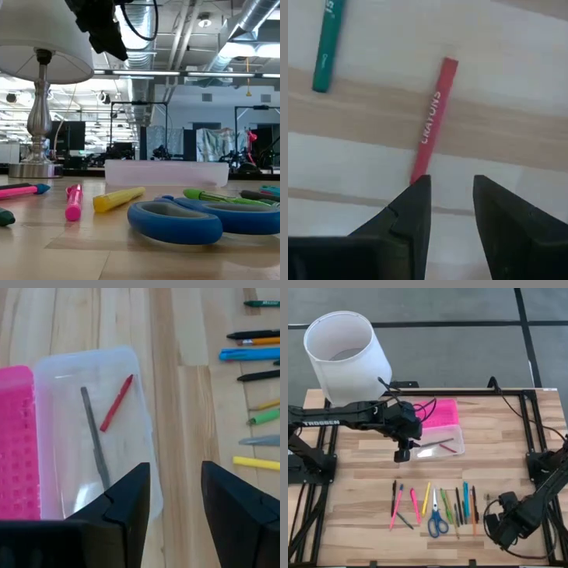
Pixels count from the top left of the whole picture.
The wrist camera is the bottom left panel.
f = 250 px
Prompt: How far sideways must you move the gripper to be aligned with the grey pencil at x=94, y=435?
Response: Left by 8.9 centimeters

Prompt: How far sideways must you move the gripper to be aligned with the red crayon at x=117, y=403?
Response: Left by 6.1 centimeters

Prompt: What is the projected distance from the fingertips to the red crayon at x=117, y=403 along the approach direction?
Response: 23.3 centimeters

